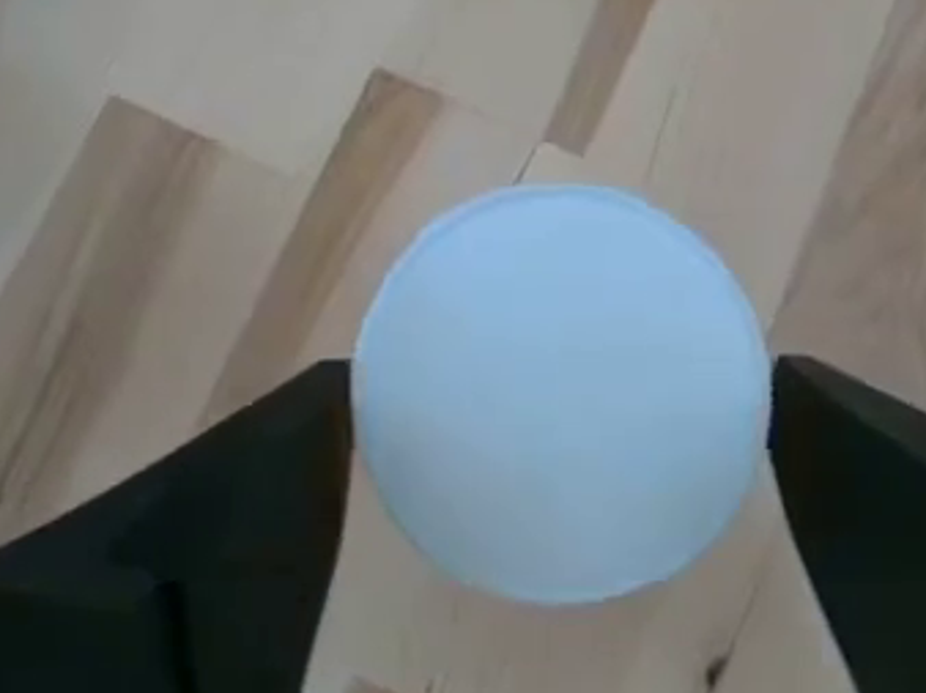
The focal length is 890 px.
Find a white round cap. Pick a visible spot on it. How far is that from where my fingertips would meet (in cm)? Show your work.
Where the fingertips would meet: at (570, 397), depth: about 10.9 cm
White round cap: at (560, 379), depth: about 9.4 cm
Ahead = object depth - fingertip depth = 9.4 - 10.9 = -1.5 cm
Right of the fingertips: about -0.3 cm
Down from the fingertips: about -0.4 cm
Distance = sqrt(ahead^2 + right^2 + down^2) = sqrt((-1.5)^2 + (-0.3)^2 + (-0.4)^2) = 1.6 cm
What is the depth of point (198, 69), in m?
0.171
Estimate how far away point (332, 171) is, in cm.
16.8
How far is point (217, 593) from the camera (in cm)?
6.7
